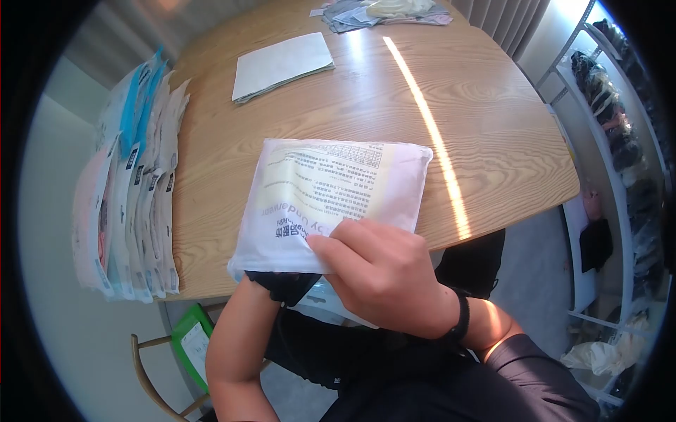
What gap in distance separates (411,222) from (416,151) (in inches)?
4.19

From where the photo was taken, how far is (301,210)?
0.696 ft

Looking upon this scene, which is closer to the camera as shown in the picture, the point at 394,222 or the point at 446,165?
the point at 394,222

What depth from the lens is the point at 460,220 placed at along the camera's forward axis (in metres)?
0.31

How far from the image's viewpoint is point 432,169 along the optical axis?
331mm

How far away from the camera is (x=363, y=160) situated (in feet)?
0.86

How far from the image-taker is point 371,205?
0.23 metres

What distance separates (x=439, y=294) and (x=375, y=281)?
0.247ft

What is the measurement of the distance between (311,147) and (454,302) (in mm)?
247

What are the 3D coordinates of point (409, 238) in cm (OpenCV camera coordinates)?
(4.8, 1.5, 16.6)

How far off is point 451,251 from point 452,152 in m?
0.43

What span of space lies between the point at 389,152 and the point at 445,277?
58.2 cm

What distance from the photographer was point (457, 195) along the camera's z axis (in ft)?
1.05

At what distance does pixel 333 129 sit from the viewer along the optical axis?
0.36m

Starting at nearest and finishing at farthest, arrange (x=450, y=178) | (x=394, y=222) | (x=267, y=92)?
(x=394, y=222) < (x=450, y=178) < (x=267, y=92)

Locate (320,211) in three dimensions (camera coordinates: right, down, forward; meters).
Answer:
(-0.030, -0.009, 0.226)

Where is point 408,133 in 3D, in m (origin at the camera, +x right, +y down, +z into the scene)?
(0.103, -0.150, 0.346)

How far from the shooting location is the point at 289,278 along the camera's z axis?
9.21 inches

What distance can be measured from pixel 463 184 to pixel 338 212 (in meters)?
0.23

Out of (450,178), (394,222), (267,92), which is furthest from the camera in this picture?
(267,92)

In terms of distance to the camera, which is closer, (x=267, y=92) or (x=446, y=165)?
(x=446, y=165)

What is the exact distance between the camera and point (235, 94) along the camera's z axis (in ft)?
1.31

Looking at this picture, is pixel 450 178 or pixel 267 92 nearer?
pixel 450 178
